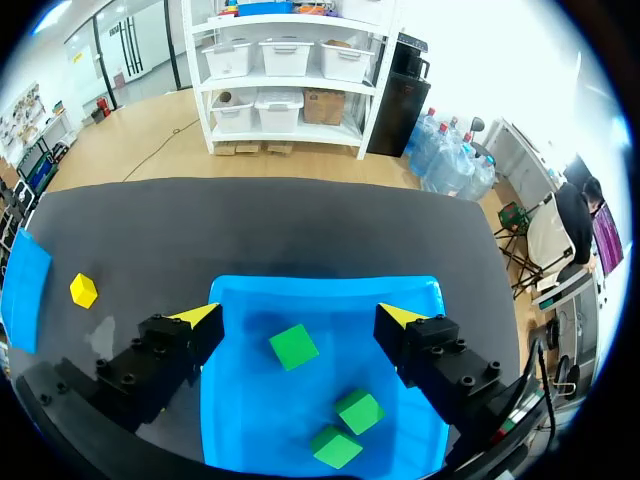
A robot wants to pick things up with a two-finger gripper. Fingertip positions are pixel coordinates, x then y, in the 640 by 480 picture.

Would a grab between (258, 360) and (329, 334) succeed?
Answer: Yes

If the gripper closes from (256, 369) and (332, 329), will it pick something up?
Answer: No

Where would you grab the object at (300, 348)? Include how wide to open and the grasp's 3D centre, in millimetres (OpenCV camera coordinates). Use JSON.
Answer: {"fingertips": [[265, 357], [321, 336]], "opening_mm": 53, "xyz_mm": [-12, 99, 164]}

